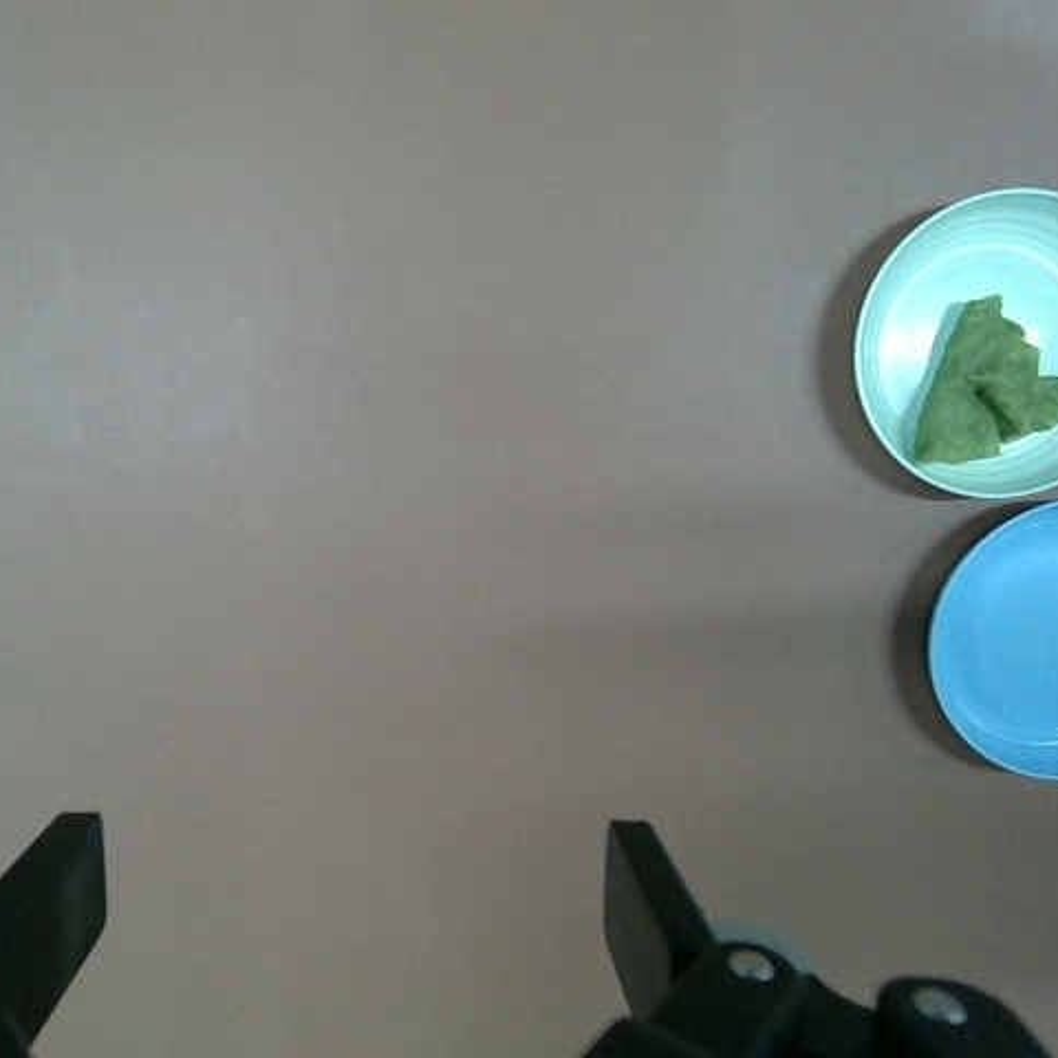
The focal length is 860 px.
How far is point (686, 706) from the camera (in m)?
0.612
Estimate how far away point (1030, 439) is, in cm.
57.7
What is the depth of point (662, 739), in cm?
61.5
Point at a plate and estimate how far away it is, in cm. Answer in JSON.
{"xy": [1017, 633], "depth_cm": 59.8}
